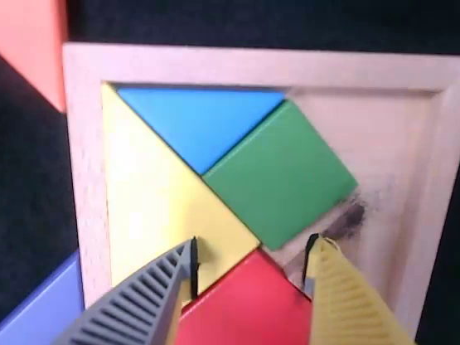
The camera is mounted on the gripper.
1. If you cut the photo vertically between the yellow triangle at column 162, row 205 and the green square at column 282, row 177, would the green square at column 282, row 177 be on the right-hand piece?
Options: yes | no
yes
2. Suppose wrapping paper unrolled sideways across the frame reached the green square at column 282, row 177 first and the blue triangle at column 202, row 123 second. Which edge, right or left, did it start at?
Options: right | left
right
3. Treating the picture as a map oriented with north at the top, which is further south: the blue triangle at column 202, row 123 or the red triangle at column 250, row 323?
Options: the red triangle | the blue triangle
the red triangle
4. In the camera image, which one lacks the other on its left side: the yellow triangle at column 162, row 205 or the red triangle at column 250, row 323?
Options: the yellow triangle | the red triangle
the yellow triangle
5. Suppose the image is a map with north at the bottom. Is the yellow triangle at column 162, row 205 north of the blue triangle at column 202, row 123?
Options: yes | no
yes
